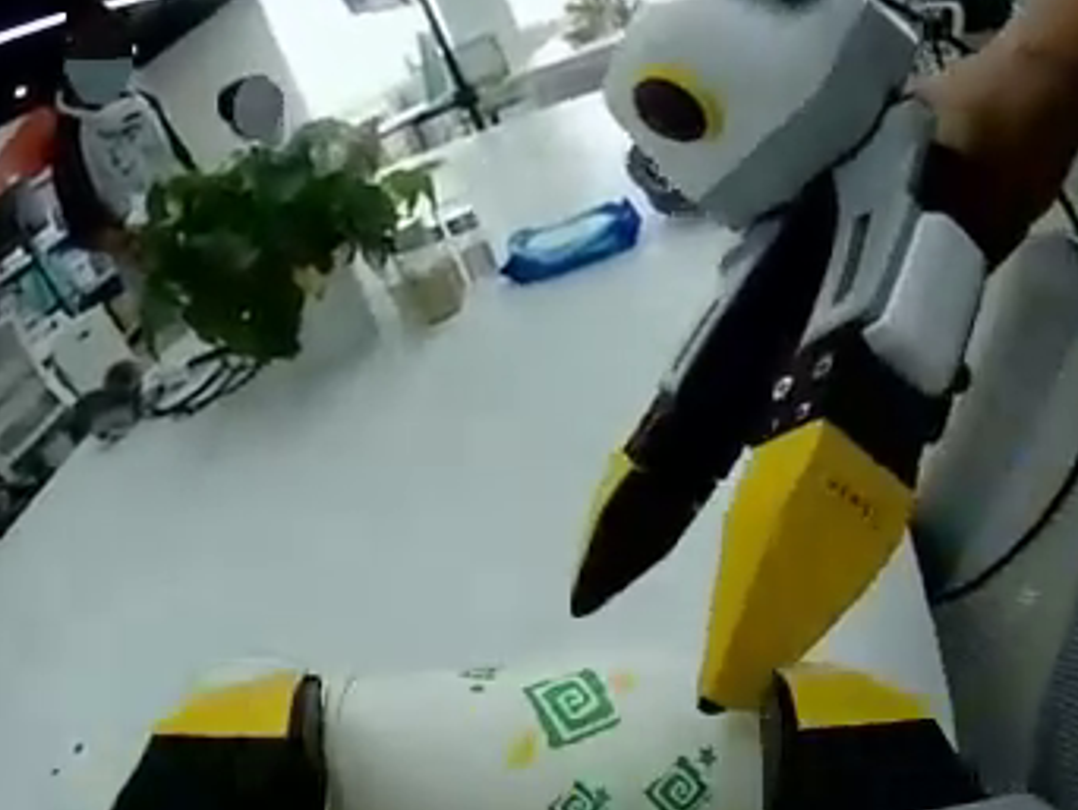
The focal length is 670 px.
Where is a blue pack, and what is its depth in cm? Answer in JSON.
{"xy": [562, 241], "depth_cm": 79.1}
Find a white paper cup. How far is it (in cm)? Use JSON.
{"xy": [521, 792], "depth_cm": 9.5}
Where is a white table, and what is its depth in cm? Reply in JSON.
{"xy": [364, 524], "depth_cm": 51.5}
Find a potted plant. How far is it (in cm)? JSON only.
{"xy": [244, 241], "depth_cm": 65.9}
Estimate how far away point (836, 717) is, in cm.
8.4
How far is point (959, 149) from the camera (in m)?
0.15
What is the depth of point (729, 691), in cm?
10.1
